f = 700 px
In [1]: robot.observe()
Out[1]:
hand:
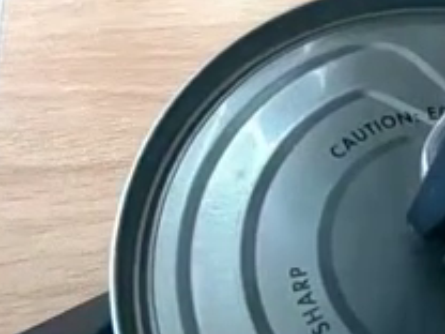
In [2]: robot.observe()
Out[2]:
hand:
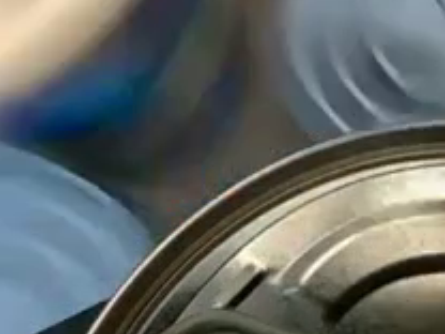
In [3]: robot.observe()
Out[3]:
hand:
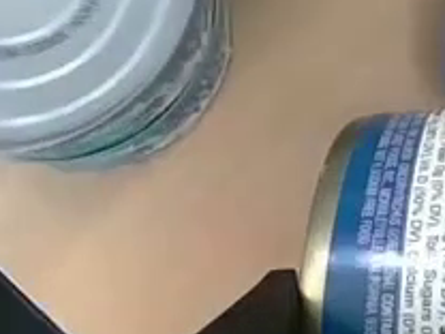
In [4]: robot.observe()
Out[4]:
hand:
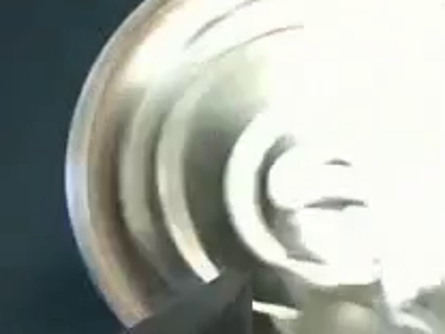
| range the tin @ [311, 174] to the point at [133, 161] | 3 centimetres |
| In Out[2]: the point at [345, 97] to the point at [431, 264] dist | 9 centimetres |
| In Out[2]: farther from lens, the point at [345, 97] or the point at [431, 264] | The point at [345, 97] |
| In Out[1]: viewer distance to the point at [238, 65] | 10 centimetres |
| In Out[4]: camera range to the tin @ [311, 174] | 12 centimetres |
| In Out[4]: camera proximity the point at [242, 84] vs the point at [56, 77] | The point at [242, 84] |
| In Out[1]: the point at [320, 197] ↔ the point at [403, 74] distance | 2 centimetres |
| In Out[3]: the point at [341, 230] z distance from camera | 9 centimetres |
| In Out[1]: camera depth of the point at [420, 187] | 9 centimetres |
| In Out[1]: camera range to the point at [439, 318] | 8 centimetres |
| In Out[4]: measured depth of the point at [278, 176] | 12 centimetres |
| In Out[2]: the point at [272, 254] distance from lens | 8 centimetres |
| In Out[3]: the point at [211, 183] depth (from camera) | 21 centimetres |
